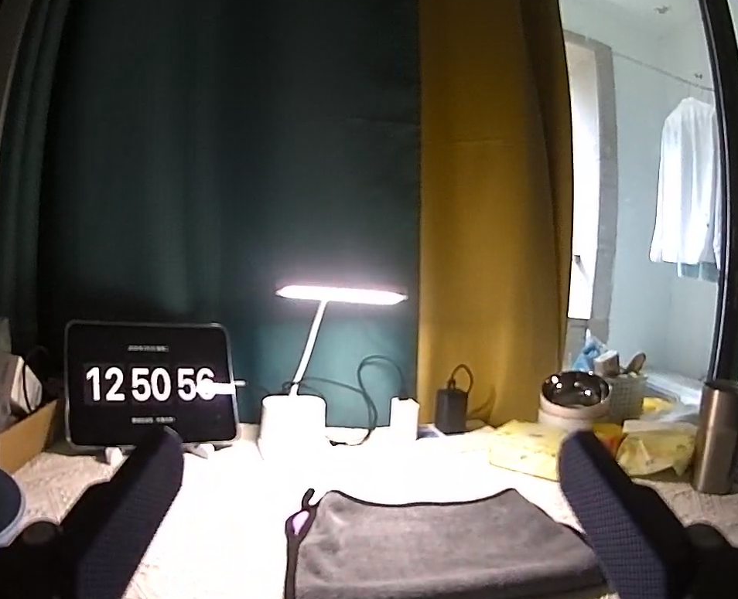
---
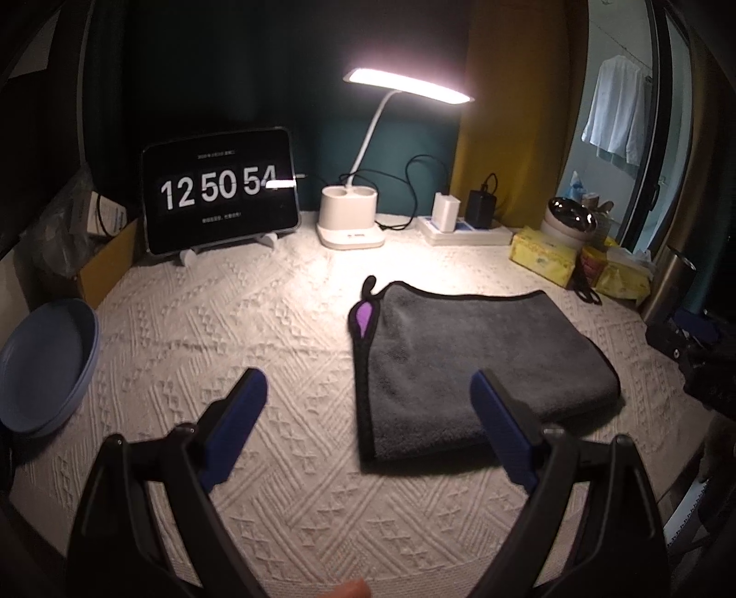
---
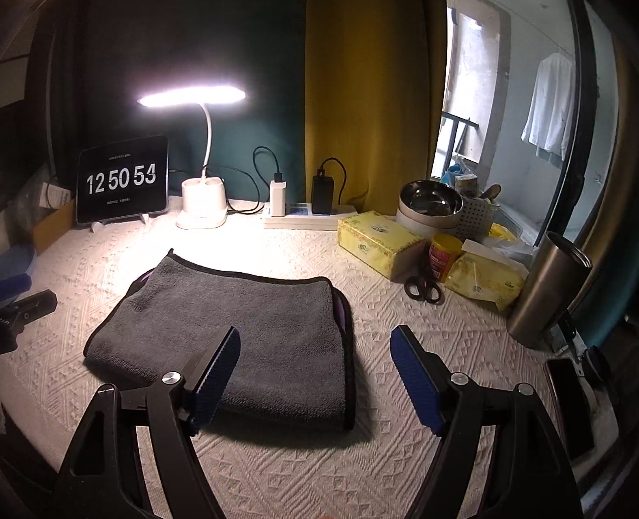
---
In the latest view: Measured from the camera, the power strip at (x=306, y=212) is 48 centimetres away.
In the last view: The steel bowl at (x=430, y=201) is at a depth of 43 centimetres.
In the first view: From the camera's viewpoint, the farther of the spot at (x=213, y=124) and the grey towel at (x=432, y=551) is the spot at (x=213, y=124).
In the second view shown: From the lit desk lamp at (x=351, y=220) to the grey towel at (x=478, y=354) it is 29 centimetres.
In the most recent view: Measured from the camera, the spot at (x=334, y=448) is 17 centimetres away.
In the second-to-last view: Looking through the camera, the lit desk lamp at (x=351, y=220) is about 45 centimetres away.
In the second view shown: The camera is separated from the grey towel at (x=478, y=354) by 27 centimetres.
